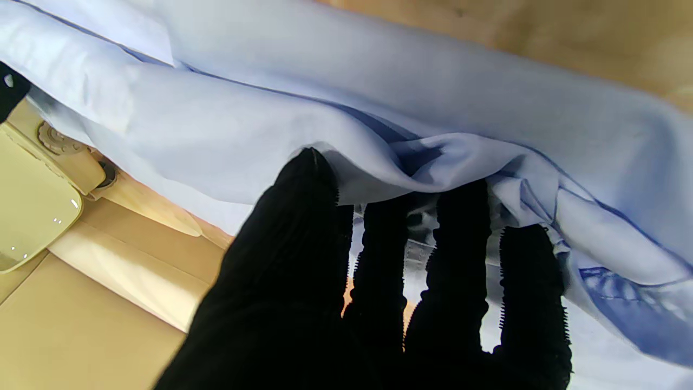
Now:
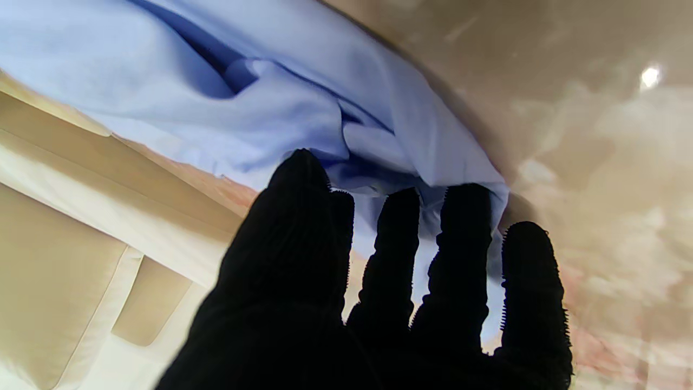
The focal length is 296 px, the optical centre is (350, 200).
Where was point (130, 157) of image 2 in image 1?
[216, 254]
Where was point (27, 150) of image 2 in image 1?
[130, 255]
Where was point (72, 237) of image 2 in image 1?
[159, 340]
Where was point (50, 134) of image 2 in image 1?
[150, 238]
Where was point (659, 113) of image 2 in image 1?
out of view
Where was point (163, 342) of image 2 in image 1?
out of view
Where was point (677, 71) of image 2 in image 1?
out of view
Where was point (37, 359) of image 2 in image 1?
out of view
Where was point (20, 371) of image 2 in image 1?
out of view
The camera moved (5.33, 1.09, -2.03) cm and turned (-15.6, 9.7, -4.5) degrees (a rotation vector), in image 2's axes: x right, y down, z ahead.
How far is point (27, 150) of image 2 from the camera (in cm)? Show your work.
In image 1: (130, 255)
Lens distortion: too large to triangulate
Depth by eye: about 49.0 cm
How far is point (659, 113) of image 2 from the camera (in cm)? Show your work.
In image 1: out of view, so can't triangulate
Depth by eye: about 7.3 cm
